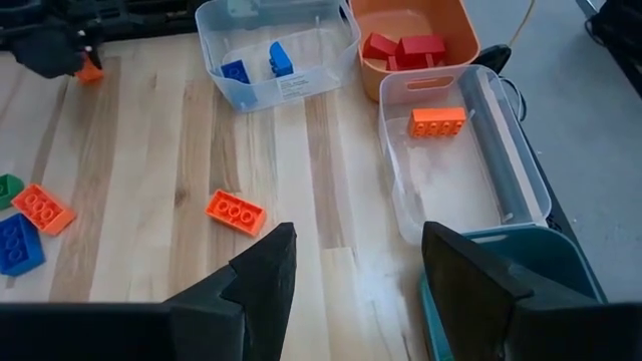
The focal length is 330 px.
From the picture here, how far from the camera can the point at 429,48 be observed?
0.457m

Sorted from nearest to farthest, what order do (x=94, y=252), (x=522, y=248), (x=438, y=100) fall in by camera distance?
(x=522, y=248) → (x=94, y=252) → (x=438, y=100)

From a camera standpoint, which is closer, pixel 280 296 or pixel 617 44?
pixel 280 296

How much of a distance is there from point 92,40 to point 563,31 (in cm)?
208.2

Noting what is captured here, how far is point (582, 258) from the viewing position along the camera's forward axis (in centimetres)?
29.3

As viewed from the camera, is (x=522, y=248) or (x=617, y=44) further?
(x=617, y=44)

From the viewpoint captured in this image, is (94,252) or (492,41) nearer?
(94,252)

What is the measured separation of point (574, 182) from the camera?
4.390ft

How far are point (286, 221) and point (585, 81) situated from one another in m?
1.817

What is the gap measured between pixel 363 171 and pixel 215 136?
20.8 cm

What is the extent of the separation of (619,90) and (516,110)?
0.517 metres

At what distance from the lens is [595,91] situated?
5.003 ft

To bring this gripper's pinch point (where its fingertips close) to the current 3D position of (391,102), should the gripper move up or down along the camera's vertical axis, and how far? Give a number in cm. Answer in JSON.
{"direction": "up", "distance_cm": 12.3}

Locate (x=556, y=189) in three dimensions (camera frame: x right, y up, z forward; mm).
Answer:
(953, -28, 1327)

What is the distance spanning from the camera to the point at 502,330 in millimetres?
63

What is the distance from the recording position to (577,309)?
45 millimetres

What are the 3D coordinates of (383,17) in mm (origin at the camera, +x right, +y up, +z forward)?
(96, 268, 526)

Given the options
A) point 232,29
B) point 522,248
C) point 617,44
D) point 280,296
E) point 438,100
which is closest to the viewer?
point 280,296

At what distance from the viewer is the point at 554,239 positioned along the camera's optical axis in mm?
306

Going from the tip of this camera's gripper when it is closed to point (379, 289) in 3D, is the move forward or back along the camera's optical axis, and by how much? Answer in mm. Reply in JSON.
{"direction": "forward", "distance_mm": 253}

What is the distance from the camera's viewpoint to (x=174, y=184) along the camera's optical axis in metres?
0.419

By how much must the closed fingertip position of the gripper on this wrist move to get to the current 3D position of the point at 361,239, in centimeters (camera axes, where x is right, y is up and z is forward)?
(3.3, -4.9, 27.6)

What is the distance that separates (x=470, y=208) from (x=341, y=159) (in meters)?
0.172

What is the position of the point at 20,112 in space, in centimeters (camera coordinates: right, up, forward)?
(-44.3, 10.1, 46.9)

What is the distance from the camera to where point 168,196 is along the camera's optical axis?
1.354 feet

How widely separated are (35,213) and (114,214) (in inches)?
3.33

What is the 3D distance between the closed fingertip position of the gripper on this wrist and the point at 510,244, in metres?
0.290
